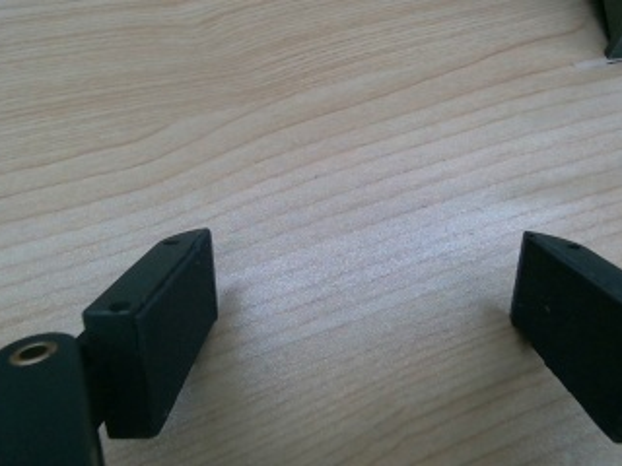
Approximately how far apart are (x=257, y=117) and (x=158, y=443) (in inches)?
3.84

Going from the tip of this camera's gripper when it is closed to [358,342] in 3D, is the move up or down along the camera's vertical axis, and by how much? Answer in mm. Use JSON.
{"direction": "down", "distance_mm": 20}

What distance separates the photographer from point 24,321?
0.360 feet

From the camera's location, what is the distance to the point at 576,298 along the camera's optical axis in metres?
0.072

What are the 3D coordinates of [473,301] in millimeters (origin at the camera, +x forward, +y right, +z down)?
(109, 43, 18)

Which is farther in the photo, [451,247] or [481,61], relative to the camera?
[481,61]

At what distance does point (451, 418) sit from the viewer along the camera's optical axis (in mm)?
96

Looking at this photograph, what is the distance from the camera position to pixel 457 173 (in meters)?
0.127

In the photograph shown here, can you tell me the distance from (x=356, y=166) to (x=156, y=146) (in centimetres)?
6.3

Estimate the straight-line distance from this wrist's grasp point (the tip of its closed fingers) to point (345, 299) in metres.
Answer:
0.011

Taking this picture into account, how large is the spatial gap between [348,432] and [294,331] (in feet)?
0.088

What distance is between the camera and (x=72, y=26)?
16.2 centimetres

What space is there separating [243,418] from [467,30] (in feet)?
0.504

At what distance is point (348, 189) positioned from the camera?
0.126 m

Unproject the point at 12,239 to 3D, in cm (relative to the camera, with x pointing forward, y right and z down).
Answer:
(12.1, -8.4, 0.2)

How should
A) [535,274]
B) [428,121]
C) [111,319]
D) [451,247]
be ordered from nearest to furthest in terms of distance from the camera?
[111,319] < [535,274] < [451,247] < [428,121]

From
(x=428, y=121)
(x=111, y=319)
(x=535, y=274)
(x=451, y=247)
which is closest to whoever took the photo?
(x=111, y=319)

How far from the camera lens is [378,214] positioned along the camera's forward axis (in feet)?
0.399

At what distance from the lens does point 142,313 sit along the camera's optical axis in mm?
64

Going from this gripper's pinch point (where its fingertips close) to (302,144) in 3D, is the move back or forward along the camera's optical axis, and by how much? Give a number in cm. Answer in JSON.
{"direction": "forward", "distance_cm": 2.1}

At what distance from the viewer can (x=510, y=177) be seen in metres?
0.126

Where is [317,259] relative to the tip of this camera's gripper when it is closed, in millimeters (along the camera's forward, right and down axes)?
(3, -11, 0)

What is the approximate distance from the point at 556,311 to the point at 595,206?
6.1 cm

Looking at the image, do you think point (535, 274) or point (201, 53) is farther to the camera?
point (201, 53)

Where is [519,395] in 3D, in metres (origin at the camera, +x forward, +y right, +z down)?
(0.098, 0.050, 0.038)

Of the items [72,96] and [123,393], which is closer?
[123,393]
